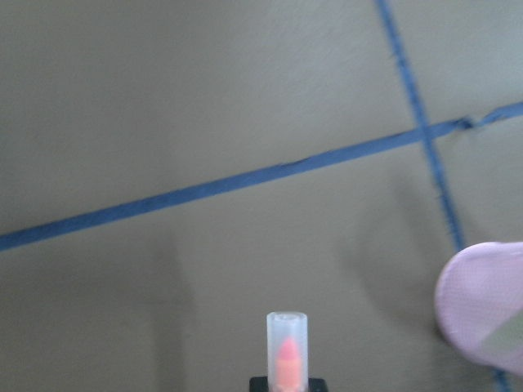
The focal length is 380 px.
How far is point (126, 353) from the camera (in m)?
0.223
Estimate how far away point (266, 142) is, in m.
0.243
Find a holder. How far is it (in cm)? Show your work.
Location: (484, 305)
Endpoints: (478, 244), (478, 363)
Apparent span = 363 - 244 = 119 px
Actual span ≈ 7.2 cm
Depth = focal length × actual span / apparent span = 380 × 7.2 / 119 = 23.0 cm
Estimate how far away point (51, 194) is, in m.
0.232
